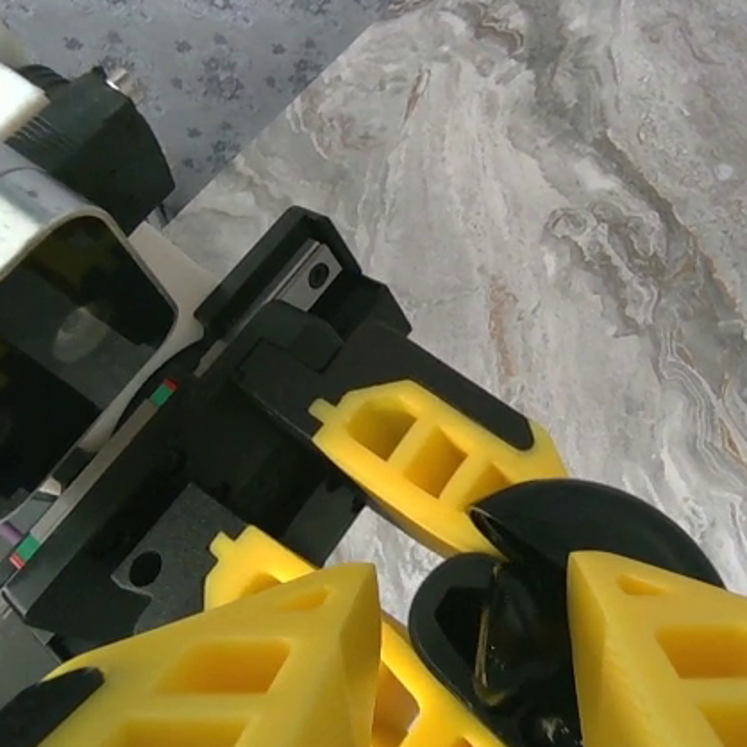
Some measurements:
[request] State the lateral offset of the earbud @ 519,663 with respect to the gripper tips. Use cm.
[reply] About 0.7 cm to the right, I think.
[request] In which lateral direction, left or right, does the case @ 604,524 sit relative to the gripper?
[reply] Pretty sure it's right.
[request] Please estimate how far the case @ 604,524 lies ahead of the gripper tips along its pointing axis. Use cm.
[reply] Estimated 0.7 cm.
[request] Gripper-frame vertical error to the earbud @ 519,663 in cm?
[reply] Move 1.3 cm down.
